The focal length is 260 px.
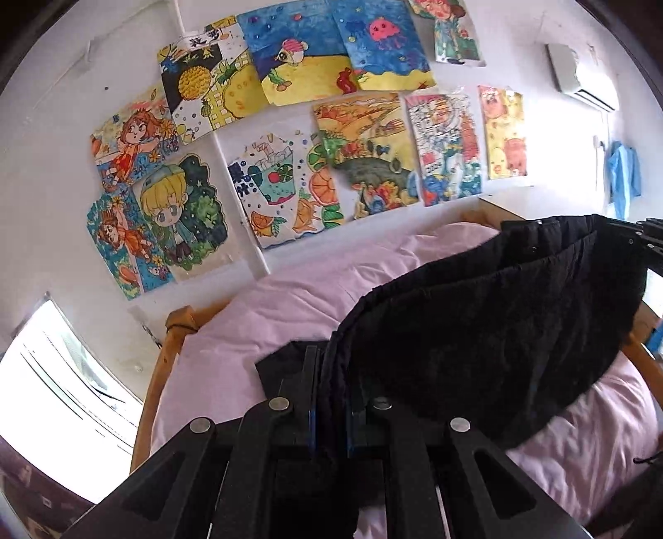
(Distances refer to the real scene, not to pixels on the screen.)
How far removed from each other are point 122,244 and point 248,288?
0.462 meters

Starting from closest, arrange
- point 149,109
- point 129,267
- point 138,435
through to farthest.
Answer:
point 138,435 → point 149,109 → point 129,267

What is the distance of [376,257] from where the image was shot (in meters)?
0.702

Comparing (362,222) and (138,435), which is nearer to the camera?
(138,435)

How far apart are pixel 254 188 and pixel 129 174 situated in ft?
1.274

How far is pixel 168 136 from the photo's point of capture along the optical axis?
1.600 ft

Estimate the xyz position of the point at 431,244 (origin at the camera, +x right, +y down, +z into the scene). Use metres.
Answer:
(0.298, -0.124, 0.687)

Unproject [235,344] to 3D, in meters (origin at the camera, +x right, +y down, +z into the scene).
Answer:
(-0.207, 0.128, 0.540)

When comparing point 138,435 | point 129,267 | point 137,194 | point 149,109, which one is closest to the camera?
point 138,435

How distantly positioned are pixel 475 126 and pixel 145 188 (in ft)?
3.412

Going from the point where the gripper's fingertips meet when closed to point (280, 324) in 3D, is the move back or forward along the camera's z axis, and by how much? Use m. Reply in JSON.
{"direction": "forward", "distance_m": 0.439}

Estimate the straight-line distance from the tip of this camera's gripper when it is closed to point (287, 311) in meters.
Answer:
0.468

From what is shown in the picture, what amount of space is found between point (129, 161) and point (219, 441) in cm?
78.6

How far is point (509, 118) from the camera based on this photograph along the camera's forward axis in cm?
60.4

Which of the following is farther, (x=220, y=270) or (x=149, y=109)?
(x=220, y=270)

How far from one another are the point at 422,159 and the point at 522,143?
504 millimetres

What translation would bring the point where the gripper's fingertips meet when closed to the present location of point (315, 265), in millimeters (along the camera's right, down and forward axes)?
(-33, -97, 592)

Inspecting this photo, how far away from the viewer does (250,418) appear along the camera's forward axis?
0.066 meters

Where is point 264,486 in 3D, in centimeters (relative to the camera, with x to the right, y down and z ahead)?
(-1.4, 4.5, 4.4)

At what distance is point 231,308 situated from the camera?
0.625 meters

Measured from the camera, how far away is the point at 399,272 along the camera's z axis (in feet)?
2.104

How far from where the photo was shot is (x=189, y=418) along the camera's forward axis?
37.8 centimetres

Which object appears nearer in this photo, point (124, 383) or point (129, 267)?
point (129, 267)

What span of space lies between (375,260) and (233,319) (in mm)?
401

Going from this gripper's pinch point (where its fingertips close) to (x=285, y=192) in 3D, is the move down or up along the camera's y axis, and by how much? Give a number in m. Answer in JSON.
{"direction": "up", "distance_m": 0.293}

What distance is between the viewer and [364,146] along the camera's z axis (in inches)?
24.71

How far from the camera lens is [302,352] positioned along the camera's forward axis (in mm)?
457
